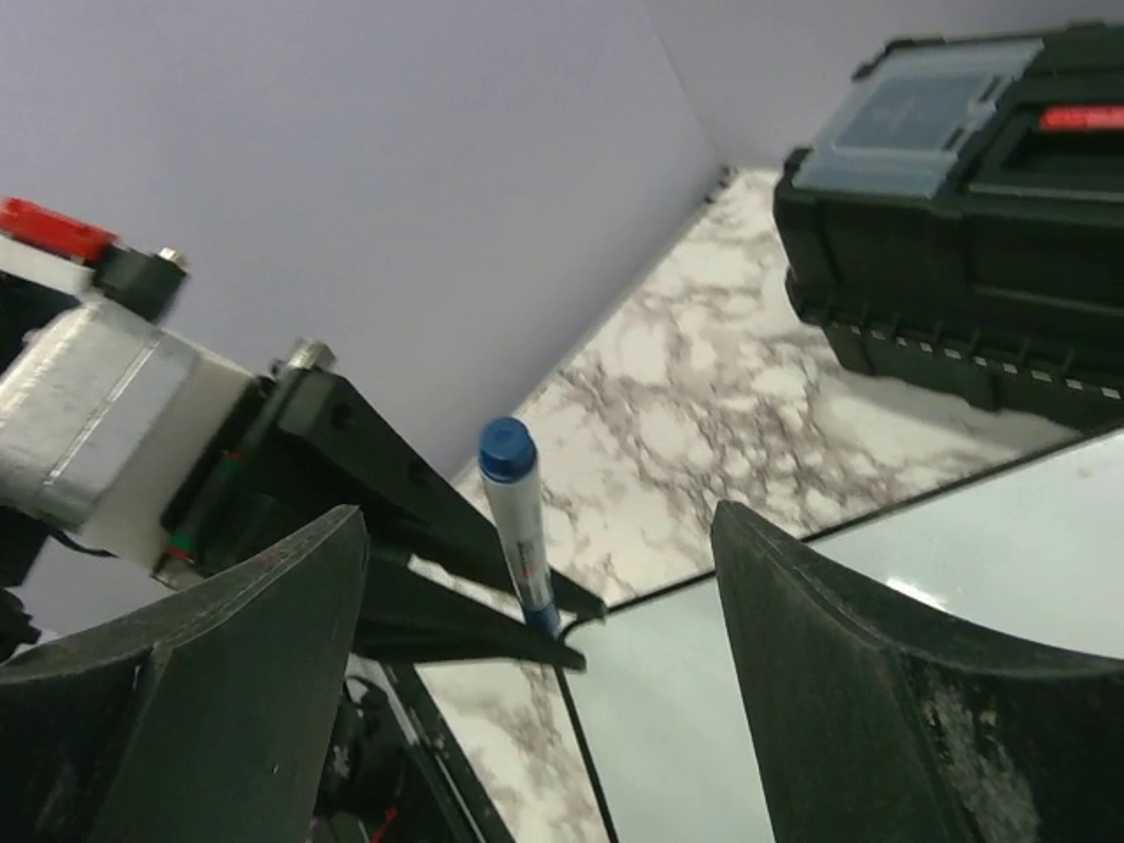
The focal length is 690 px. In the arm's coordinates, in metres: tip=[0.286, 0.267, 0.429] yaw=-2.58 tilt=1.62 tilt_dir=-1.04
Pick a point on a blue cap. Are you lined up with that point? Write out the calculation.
Blue cap: pixel (510, 452)
Going straight down, the gripper lands at: (538, 516)
Gap right in the image ~ 0.015 m, after correcting for the viewing angle (in raw pixels, the point is left of the landing spot)
Gap up in the image ~ -0.012 m, after correcting for the viewing angle (in raw pixels, the point is above the landing spot)
Image right, in the arm's axes = (cos(yaw), sin(yaw)) = (cos(-2.58), sin(-2.58)) = (-0.846, -0.533)
Image up, in the arm's axes = (-sin(yaw), cos(yaw)) = (0.533, -0.846)
Move = gap right * image right + gap up * image up = 0.015 * (-0.846, -0.533) + (-0.012) * (0.533, -0.846) = (-0.019, 0.002) m
New position = tip + move = (0.286, 0.267) + (-0.019, 0.002) = (0.267, 0.269) m
Length of the move = sqrt((-0.019)**2 + 0.002**2) = 0.019 m
Lined up (within 0.02 m)? 0.019 < 0.02, so yes
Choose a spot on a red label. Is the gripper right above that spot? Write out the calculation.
Red label: pixel (1063, 118)
Going straight down, the gripper lands at: (538, 516)
Gap right in the image ~ 0.236 m
Gap up in the image ~ 0.315 m
Image right, in the arm's axes = (cos(yaw), sin(yaw)) = (cos(-2.58), sin(-2.58)) = (-0.846, -0.533)
Image up, in the arm's axes = (-sin(yaw), cos(yaw)) = (0.533, -0.846)
Move = gap right * image right + gap up * image up = 0.236 * (-0.846, -0.533) + 0.315 * (0.533, -0.846) = (-0.032, -0.392) m
New position = tip + move = (0.286, 0.267) + (-0.032, -0.392) = (0.254, -0.125) m
Length of the move = sqrt((-0.032)**2 + (-0.392)**2) = 0.393 m
Lined up (within 0.02 m)? 0.393 >= 0.02, so no
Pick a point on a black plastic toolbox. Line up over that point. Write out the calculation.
Black plastic toolbox: pixel (951, 211)
Going straight down, the gripper lands at: (538, 516)
Gap right in the image ~ 0.161 m
Gap up in the image ~ 0.280 m
Image right, in the arm's axes = (cos(yaw), sin(yaw)) = (cos(-2.58), sin(-2.58)) = (-0.846, -0.533)
Image up, in the arm's axes = (-sin(yaw), cos(yaw)) = (0.533, -0.846)
Move = gap right * image right + gap up * image up = 0.161 * (-0.846, -0.533) + 0.280 * (0.533, -0.846) = (0.013, -0.323) m
New position = tip + move = (0.286, 0.267) + (0.013, -0.323) = (0.299, -0.056) m
Length of the move = sqrt(0.013**2 + (-0.323)**2) = 0.323 m
Already lined up (within 0.02 m)? 0.323 >= 0.02, so no
